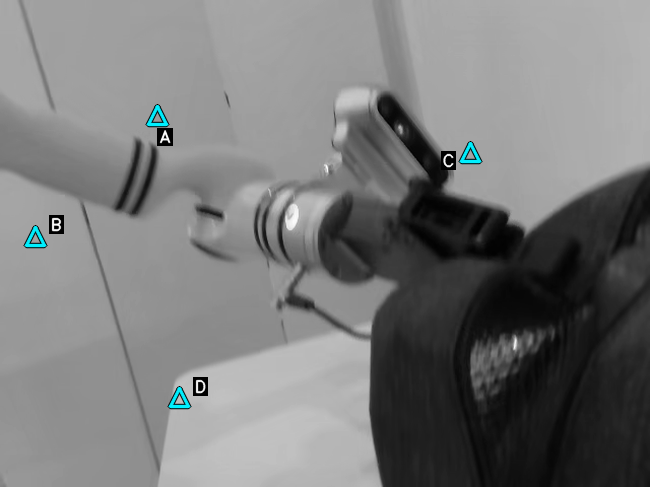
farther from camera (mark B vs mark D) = mark B
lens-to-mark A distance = 1.5 m
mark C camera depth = 1.2 m
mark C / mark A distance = 0.8 m
